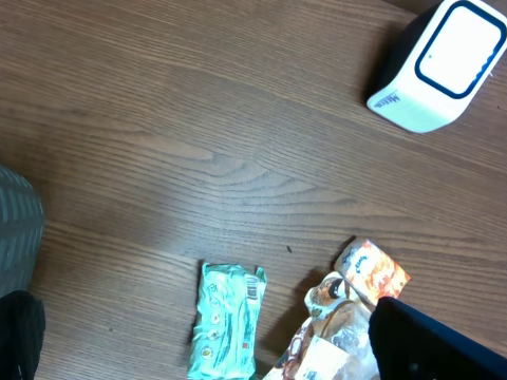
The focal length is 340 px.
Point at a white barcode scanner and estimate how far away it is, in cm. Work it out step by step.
Location: (453, 41)
Edge pixels: (400, 37), (477, 89)
Size in pixels = √((477 − 400)² + (89 − 37)²) = 93 px
Physical size ≈ 10.2 cm
Distance from the camera = focal length × physical size ÷ size in pixels = 340 × 10.2 ÷ 93 = 37.3 cm
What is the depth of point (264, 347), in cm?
39.9
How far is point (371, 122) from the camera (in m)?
0.427
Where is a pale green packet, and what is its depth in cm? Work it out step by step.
Location: (230, 286)
Edge pixels: (198, 319), (255, 326)
Size in pixels = √((255 − 198)² + (326 − 319)²) = 57 px
Physical size ≈ 6.2 cm
Distance from the camera = focal length × physical size ÷ size in pixels = 340 × 6.2 ÷ 57 = 37.0 cm
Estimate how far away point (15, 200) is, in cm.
23.4
